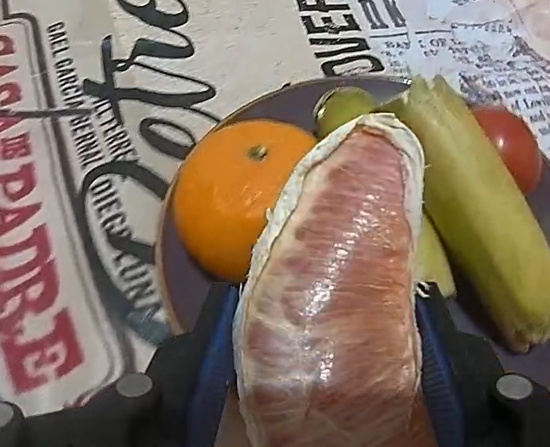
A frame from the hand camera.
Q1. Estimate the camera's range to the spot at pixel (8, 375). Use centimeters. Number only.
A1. 17.4

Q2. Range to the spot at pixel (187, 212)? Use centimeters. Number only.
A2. 17.5

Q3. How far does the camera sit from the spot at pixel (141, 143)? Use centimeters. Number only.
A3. 25.3

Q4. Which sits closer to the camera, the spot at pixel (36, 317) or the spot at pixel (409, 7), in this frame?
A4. spot at pixel (36, 317)

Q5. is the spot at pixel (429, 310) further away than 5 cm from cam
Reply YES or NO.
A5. YES

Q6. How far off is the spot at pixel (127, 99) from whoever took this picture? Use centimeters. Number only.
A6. 27.9

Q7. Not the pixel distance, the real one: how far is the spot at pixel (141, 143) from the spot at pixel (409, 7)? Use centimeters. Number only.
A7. 24.3

